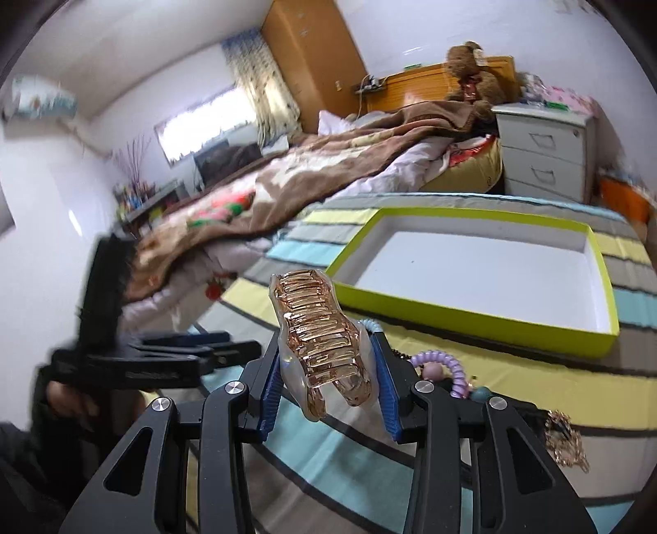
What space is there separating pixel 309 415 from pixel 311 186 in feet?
2.41

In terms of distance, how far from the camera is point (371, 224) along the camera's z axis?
1.021 feet

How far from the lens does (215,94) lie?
2.03m

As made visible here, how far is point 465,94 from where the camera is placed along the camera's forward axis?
81.6 cm

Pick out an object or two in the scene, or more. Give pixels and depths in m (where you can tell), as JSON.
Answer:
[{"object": "box", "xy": [472, 318], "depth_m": 0.163}, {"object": "gold chain", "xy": [566, 443]}, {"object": "purple spiral tie", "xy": [445, 363]}]

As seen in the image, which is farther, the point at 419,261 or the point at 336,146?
the point at 336,146

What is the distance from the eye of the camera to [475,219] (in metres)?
0.25

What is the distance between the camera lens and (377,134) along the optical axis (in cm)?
106.1

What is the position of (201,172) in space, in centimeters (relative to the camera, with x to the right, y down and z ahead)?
(-130.5, -107.5, 224.3)

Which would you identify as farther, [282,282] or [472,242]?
[472,242]

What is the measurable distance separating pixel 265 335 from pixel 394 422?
0.21 metres

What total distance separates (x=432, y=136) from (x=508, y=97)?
1.933 feet

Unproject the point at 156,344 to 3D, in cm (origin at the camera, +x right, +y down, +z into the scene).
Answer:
(-15.7, 6.3, 19.0)

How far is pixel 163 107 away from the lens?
1.82 meters

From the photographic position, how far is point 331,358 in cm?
9.5

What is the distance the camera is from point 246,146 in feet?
7.34

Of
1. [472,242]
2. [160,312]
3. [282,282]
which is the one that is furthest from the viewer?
[160,312]

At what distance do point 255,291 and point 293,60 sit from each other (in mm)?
2412
